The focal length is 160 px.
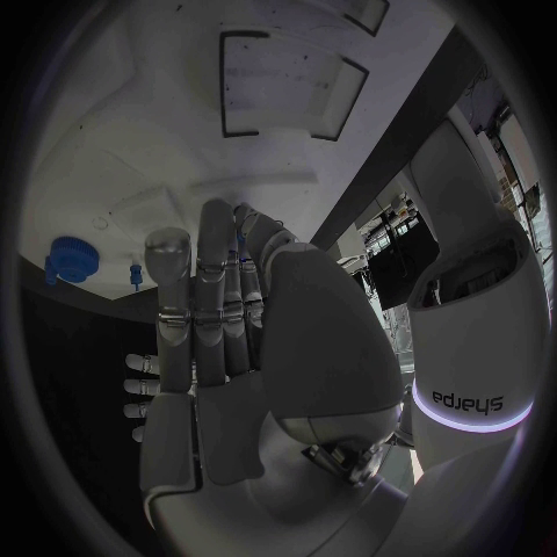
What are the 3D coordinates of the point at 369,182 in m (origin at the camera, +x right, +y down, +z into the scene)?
(0.117, -0.094, 0.158)

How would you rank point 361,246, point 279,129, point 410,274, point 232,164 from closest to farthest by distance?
point 279,129
point 232,164
point 410,274
point 361,246

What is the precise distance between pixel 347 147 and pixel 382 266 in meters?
1.12

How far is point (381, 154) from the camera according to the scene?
118 millimetres

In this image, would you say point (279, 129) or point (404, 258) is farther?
point (404, 258)

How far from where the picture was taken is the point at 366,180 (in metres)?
0.15

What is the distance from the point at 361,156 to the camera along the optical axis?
115mm

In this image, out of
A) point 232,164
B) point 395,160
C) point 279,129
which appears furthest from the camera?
point 395,160

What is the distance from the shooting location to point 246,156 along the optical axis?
0.09 m

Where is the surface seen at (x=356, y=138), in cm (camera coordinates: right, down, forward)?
(6.6, -9.0, 9.7)

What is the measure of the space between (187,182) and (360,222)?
1.10m

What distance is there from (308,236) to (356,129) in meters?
0.15

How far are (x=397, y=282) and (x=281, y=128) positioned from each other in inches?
44.45

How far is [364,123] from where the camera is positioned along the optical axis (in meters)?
0.08

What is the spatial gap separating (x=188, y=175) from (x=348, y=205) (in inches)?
7.75

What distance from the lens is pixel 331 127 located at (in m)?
0.07

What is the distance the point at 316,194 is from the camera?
0.488 ft

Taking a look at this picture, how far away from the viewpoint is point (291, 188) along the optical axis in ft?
0.42

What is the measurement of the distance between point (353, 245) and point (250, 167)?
5.041 feet

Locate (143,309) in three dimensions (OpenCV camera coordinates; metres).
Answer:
(-0.316, 0.061, 0.298)

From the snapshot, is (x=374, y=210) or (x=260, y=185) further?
(x=374, y=210)

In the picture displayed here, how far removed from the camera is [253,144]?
88 mm

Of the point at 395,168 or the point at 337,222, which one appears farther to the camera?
the point at 337,222
